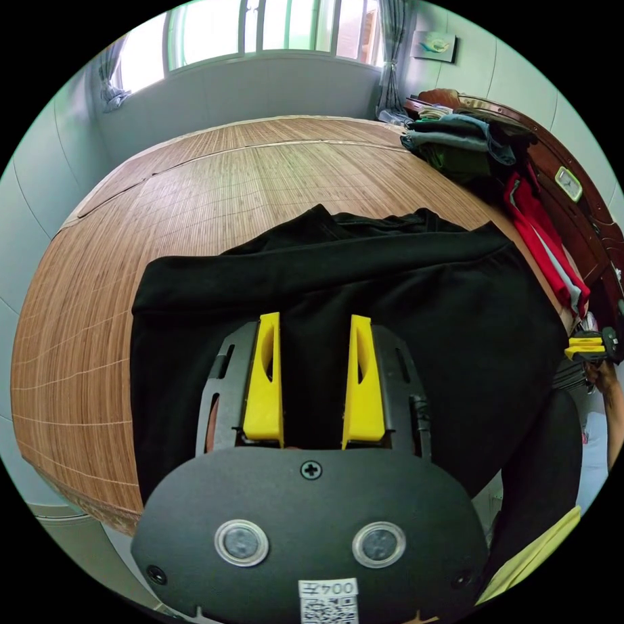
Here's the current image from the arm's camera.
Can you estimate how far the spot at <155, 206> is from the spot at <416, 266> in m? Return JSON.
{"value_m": 0.540}
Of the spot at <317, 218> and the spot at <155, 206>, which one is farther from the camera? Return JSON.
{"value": "spot at <155, 206>"}
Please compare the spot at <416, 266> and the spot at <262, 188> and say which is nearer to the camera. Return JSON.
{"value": "spot at <416, 266>"}
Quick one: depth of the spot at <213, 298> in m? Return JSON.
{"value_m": 0.172}
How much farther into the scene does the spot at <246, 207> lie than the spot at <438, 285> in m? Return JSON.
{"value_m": 0.102}
